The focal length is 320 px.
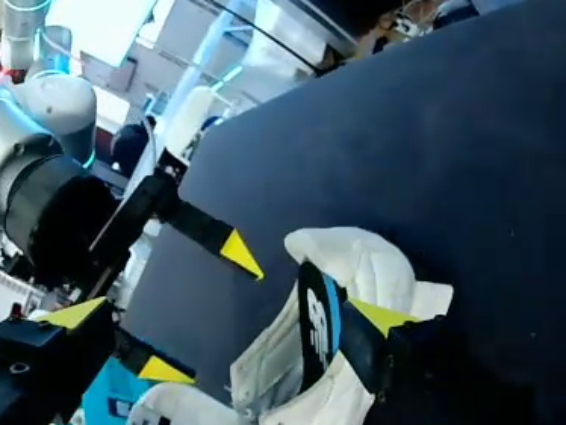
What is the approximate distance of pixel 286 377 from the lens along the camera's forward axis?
0.745 feet

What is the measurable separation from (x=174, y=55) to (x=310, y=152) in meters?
4.119

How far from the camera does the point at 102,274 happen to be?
0.660 feet

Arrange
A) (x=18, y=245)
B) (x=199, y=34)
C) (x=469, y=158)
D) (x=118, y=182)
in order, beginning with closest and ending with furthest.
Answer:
(x=18, y=245), (x=469, y=158), (x=118, y=182), (x=199, y=34)

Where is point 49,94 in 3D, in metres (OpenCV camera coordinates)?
(-0.246, -0.124, 0.257)

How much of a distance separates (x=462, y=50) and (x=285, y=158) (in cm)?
31.4

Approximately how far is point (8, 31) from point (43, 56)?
98mm

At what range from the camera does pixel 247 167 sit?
610 mm

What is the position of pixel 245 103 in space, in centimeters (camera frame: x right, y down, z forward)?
(-19.9, -61.2, 172.4)

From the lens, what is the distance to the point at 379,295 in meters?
0.179

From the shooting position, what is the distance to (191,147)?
1.830 meters

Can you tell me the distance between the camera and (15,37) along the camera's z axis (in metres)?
0.368

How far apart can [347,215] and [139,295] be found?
734mm

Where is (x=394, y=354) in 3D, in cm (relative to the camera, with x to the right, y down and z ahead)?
(3.0, 3.7, 7.4)

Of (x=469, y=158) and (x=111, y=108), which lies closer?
(x=469, y=158)

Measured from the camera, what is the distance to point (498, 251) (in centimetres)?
19.3

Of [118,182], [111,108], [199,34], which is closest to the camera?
[118,182]

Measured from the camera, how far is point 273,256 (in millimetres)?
420

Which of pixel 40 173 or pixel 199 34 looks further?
pixel 199 34

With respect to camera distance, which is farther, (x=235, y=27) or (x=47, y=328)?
(x=235, y=27)

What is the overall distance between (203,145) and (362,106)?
2.179 ft

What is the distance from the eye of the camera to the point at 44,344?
2.39 inches

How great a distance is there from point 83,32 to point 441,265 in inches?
68.01
